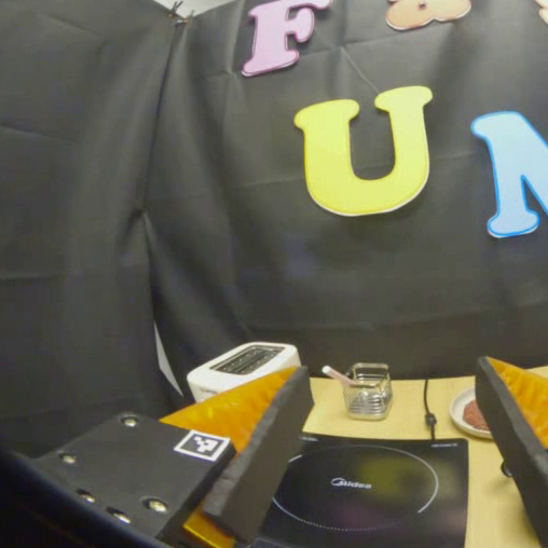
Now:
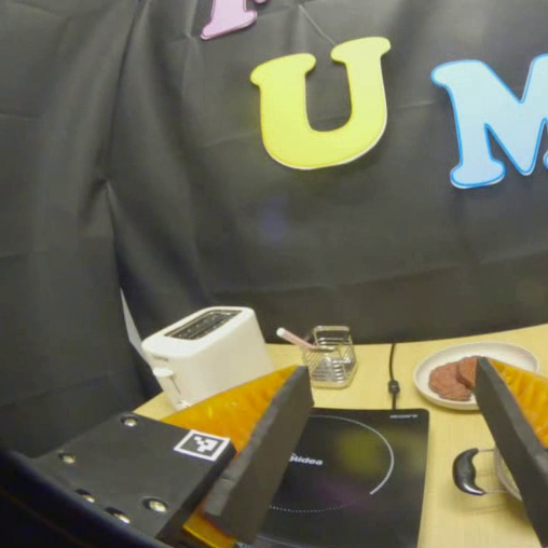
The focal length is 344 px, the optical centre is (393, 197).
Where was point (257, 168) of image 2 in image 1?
[300, 211]
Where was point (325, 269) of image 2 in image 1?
[364, 309]
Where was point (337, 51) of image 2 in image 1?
[380, 98]
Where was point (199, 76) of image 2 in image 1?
[241, 113]
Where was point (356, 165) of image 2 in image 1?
[398, 213]
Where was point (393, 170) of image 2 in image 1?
[432, 218]
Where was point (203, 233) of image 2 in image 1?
[243, 269]
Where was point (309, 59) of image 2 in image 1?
[352, 106]
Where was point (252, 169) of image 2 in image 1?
[296, 212]
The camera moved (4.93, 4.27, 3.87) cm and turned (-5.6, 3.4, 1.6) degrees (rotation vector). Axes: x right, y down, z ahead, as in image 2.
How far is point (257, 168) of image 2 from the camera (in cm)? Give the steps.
In image 1: (300, 211)
Lens distortion: too large to triangulate
Depth ≈ 79.2 cm
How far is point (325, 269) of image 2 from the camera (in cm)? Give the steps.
In image 1: (364, 309)
Lens distortion: too large to triangulate
Depth ≈ 78.6 cm
